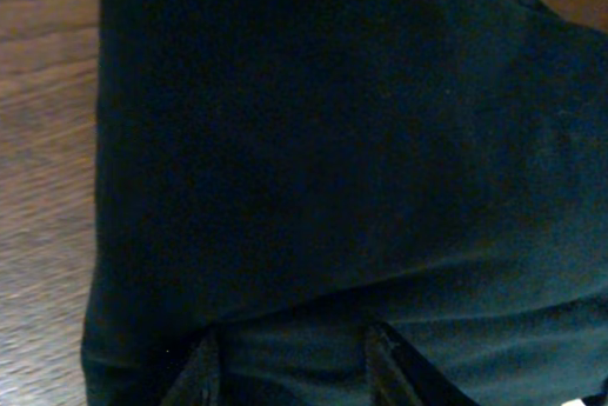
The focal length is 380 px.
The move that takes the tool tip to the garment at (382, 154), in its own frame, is 2.7 cm right, 3.6 cm up and 3.6 cm forward.
